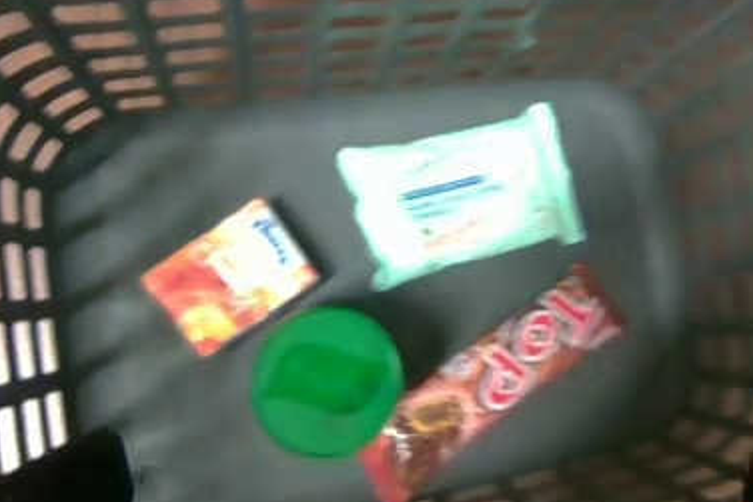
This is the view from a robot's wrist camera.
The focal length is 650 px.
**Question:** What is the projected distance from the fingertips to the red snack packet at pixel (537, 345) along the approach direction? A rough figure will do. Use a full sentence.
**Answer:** Along the gripper's pointing direction, the red snack packet at pixel (537, 345) lies ahead of the fingertips by 241 mm.

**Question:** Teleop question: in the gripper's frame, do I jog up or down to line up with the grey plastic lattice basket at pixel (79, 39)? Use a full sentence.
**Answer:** For pointing at the grey plastic lattice basket at pixel (79, 39), the required vertical shift in gripper coordinates is up.

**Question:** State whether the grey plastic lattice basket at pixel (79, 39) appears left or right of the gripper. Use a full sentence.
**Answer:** Compared with the jaws, the grey plastic lattice basket is off to the left.

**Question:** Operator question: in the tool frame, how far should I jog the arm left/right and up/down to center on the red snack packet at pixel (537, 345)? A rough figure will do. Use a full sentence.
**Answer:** In the end effector's frame, pointing the fingers straight at the red snack packet at pixel (537, 345) calls for a shift of 61 mm to the right and 150 mm down.

